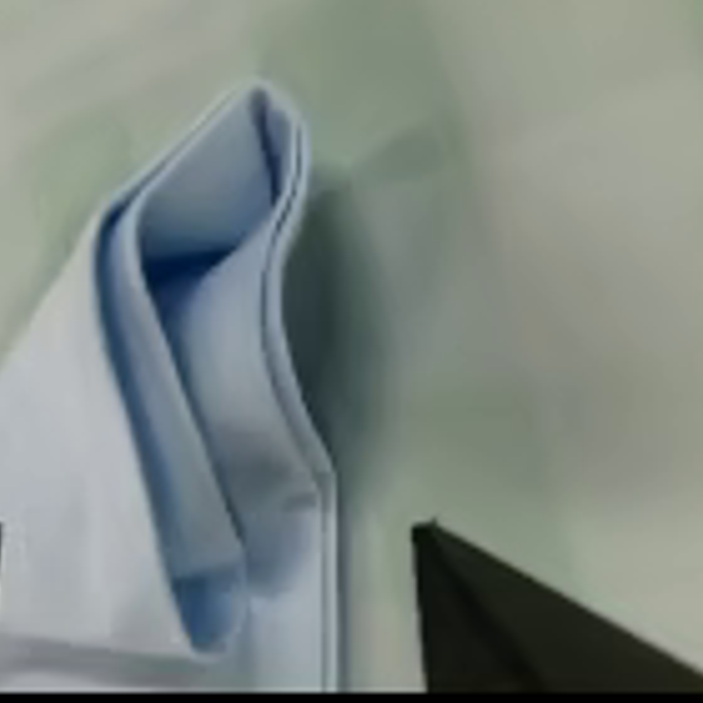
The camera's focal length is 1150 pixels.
**distance from camera to the spot at pixel (374, 27), in inches?**
It's roughly 7.8 inches from the lens.

**what is distance of the spot at pixel (37, 178) to the camera
I need it in inches.**
The spot at pixel (37, 178) sits about 10.1 inches away.

**Distance, the spot at pixel (2, 640) to the spot at pixel (374, 27), in inches?**
Estimated: 6.8 inches.

**Depth reading at the spot at pixel (243, 519), in inches?**
It's roughly 9.0 inches from the lens.

**Estimate how far from the lens the spot at pixel (504, 318) is. I need it in inches.**
Depth: 7.5 inches.

**How far off is the spot at pixel (328, 203) from the spot at pixel (243, 519), in inches?**
approx 2.6 inches

**In this picture, how far from the camera is the spot at pixel (2, 640), in inches?**
Estimated at 10.9 inches.

**Tell me the distance between the camera and the spot at pixel (263, 524). I need it in inches.**
I'd estimate 8.9 inches.

